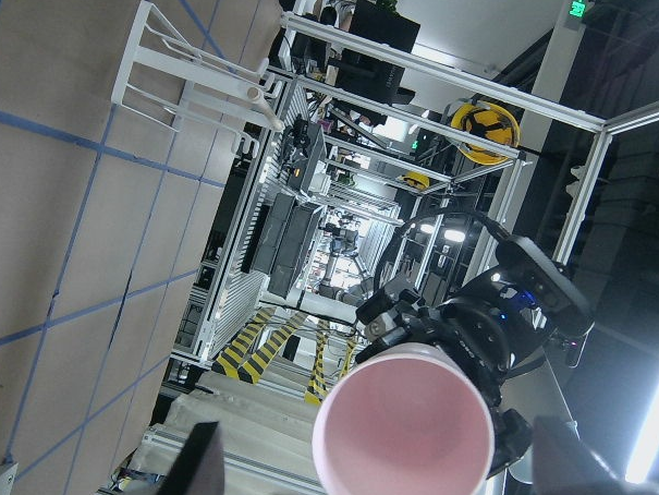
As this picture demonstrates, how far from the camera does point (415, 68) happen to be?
131.7 centimetres

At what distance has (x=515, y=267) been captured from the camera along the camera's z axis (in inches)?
14.83

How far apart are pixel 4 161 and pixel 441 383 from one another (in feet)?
1.49

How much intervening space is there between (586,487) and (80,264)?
2.337ft

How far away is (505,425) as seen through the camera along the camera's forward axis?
11.87 inches

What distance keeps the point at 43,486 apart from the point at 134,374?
1.041 feet

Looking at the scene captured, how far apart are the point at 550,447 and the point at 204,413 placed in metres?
3.10

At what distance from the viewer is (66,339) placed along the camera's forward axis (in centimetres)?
73.5

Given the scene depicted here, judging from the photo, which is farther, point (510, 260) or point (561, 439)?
point (510, 260)

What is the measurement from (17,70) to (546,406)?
0.56m

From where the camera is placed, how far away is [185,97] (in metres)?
0.86

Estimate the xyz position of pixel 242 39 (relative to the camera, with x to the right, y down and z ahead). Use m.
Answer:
(-0.186, -0.444, 1.083)

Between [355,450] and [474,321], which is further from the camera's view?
[474,321]

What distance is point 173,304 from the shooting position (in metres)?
1.24

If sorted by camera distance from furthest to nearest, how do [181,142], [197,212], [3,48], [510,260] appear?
[197,212], [181,142], [3,48], [510,260]

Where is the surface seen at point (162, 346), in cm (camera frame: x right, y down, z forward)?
(-42.0, 24.9, 127.9)

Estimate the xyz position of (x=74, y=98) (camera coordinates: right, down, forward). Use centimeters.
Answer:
(-28.0, -16.4, 55.9)

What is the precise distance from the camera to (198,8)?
0.81m

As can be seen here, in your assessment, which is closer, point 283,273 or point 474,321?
point 474,321

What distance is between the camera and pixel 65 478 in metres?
0.91

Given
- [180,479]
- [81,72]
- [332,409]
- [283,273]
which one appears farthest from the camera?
[283,273]

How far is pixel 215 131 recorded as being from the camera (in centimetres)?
110.9

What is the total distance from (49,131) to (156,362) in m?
0.84
